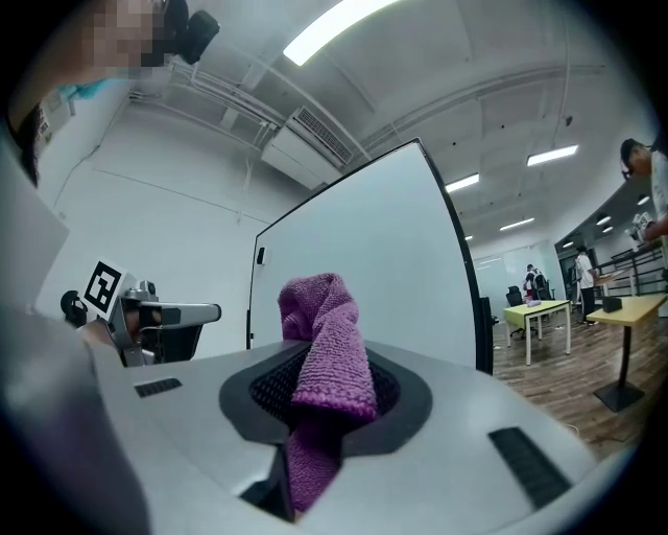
Query: depth check: point (285,170) beyond point (245,201)? (Y/N)
Result: Y
Query: what depth is point (396,264) at
No need to be exact. Say it as you would aloud.
Result: forty-five centimetres
Query: What's the spatial distance between point (396,264) and point (458,173)? No need to be exact. Say it as you would aloud.
Result: three hundred eighty-three centimetres
Query: depth of point (386,254)
No need to be exact. Say it as you would aloud.
Result: forty-eight centimetres
Query: Can you tell me which is farther away, point (231,249) or point (458,173)?
Result: point (458,173)
Query: What depth does the camera see point (424,264) at? No need to be exact. Say it as you would aloud.
Result: forty centimetres
Query: Distance from point (231,249) to point (245,201)? No need to be exact. Say it as you would aloud.
Result: fifty-nine centimetres
